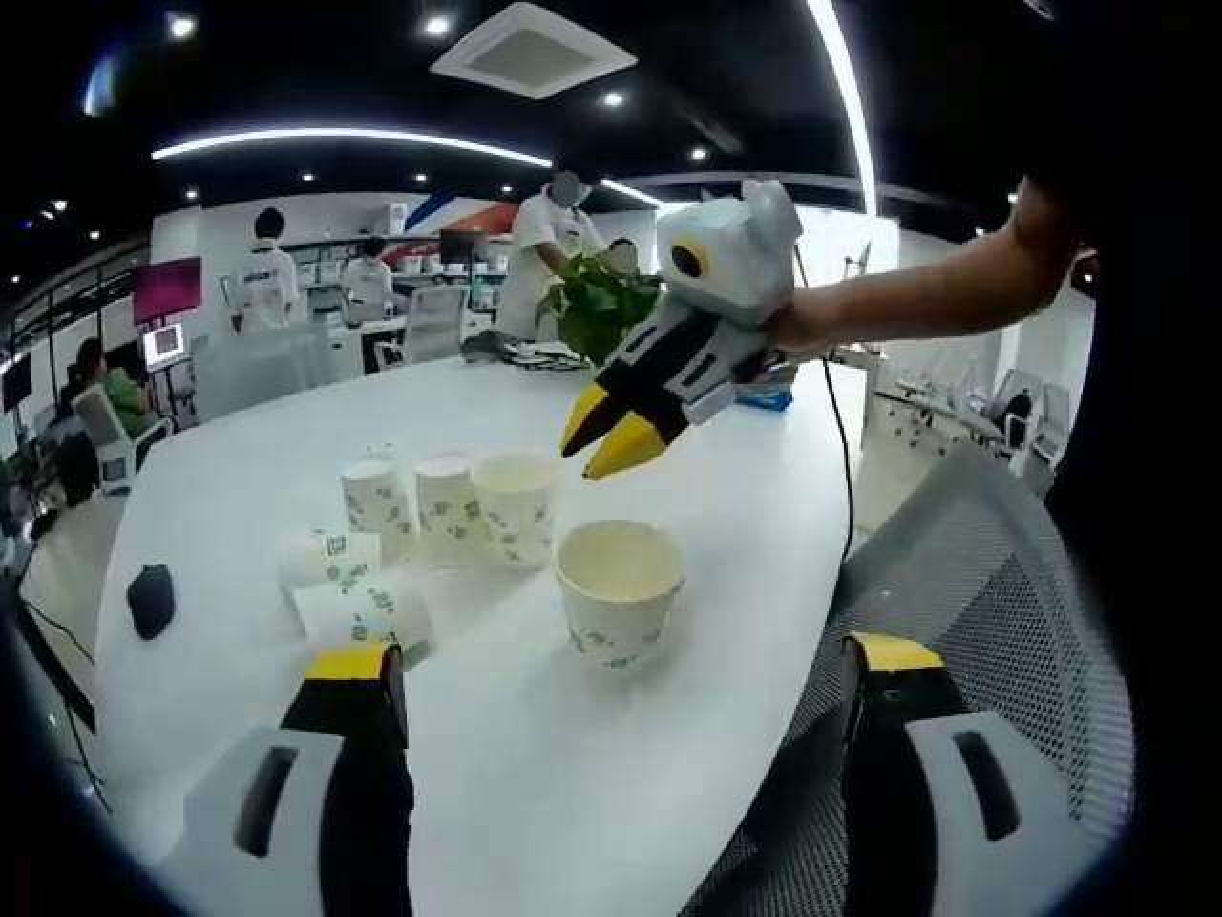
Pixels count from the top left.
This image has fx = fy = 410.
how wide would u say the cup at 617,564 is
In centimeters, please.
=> roughly 5.6 cm
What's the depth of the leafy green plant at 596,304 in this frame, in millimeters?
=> roughly 809 mm
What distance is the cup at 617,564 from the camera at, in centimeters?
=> roughly 23.7 cm
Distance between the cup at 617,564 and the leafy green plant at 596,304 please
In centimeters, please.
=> roughly 69.1 cm
